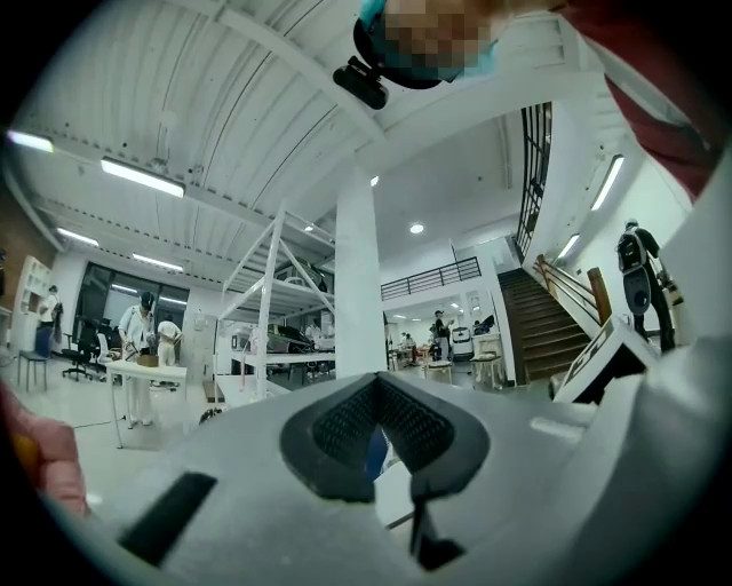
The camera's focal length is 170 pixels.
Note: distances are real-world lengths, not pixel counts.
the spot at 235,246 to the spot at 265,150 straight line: 8 feet
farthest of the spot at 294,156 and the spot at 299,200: the spot at 299,200
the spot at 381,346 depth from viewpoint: 4 feet
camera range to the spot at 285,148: 4 feet
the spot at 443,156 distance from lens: 13 feet
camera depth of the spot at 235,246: 9 feet
